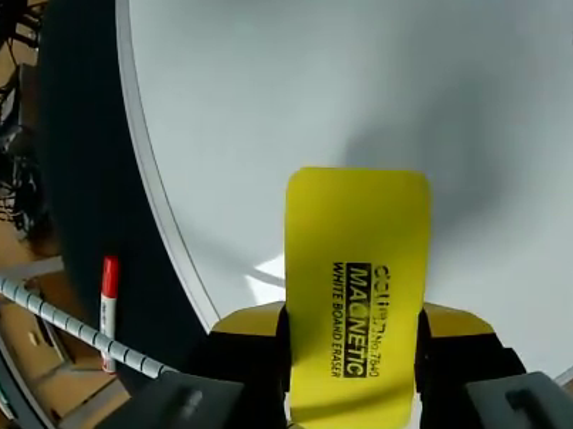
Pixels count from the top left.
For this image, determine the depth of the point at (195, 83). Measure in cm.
19.0 cm
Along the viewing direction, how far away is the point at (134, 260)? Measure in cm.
22.3 cm
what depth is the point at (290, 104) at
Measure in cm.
17.4 cm
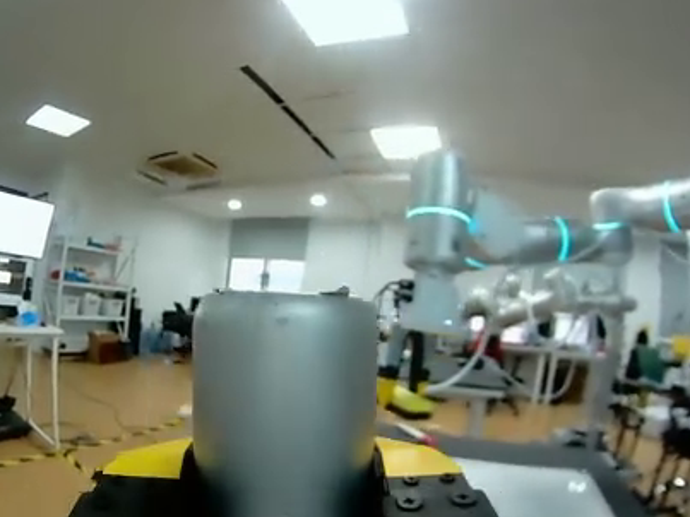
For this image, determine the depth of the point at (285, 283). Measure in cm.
543.8 cm
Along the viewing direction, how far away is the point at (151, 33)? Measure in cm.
178.4 cm
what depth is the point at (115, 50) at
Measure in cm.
186.4 cm
